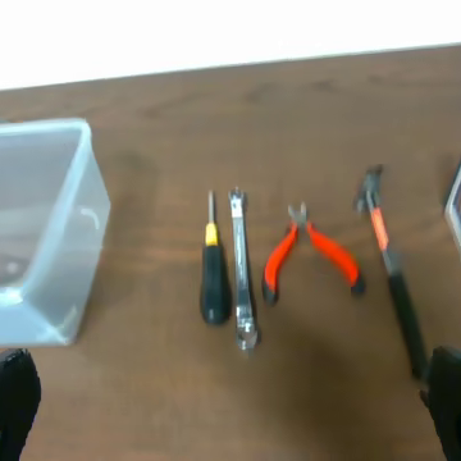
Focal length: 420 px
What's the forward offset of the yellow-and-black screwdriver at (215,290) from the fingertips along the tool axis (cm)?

21.8

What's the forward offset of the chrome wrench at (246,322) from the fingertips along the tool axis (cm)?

19.7

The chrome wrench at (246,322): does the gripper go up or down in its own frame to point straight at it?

down

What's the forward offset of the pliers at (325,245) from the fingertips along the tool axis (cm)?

25.7

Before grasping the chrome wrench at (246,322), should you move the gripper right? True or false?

True

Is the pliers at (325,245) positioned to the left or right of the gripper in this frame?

right

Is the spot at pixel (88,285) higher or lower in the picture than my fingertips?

Higher

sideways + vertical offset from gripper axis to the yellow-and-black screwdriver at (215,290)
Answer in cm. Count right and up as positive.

[-0.8, -11.6]

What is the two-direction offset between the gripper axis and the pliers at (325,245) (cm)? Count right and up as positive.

[8.8, -9.4]

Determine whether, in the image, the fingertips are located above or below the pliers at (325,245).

Below

